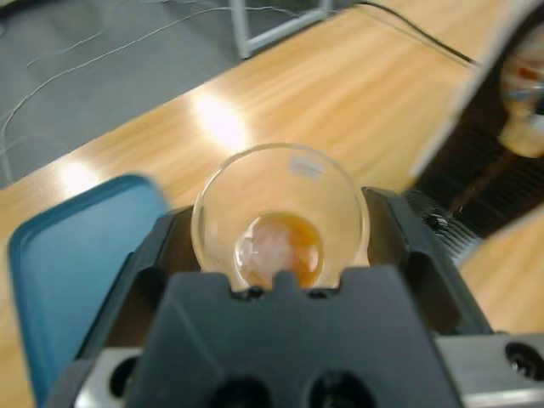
Out of pixel 89,175 and pixel 281,76, which is closer in? pixel 89,175
which one is more distant pixel 31,223 or pixel 95,44 pixel 95,44
Tell me the distance between the camera and pixel 136,202. Use cm. roughly 29.1 centimetres
Does pixel 87,38 fall at a range of less than 72 centimetres from the camera? Reply YES or NO. NO
Could you estimate how far pixel 429,358 is from the camera? Use cm. roughly 4.2 centimetres
Taking depth into account, what's the distance between pixel 281,76 and pixel 136,202? Use cm. roughly 27.8 centimetres
What is the Euclidean distance between pixel 87,38 and pixel 89,175? Use cm. roughly 225.0 centimetres
